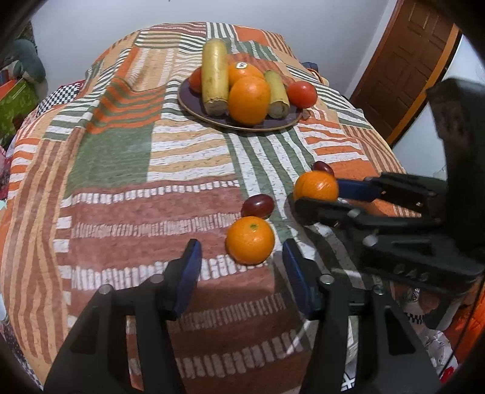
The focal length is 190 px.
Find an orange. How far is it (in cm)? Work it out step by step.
Location: (250, 241)
Endpoints: (225, 240), (274, 240)
Size in the image = 274 − 225 = 49 px
Real size ≈ 3.2 cm
Distance = focal length × real size ÷ size in the image = 190 × 3.2 ÷ 49 = 12.4 cm
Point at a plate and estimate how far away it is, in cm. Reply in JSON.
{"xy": [191, 101], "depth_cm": 22.6}
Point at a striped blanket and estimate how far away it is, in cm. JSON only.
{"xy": [117, 177], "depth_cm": 15.0}
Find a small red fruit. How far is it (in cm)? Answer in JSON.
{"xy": [302, 93], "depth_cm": 22.7}
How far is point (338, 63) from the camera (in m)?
1.390
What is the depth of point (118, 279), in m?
0.100
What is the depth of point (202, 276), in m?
0.117
